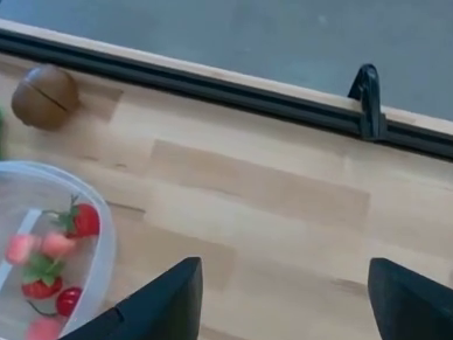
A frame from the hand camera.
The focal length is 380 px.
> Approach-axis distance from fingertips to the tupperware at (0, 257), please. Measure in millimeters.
221 millimetres
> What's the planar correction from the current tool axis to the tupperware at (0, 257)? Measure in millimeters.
left: 256 millimetres; down: 111 millimetres
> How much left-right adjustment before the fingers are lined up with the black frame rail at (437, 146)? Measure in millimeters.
right: 161 millimetres
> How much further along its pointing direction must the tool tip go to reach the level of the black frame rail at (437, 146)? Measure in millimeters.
270 millimetres
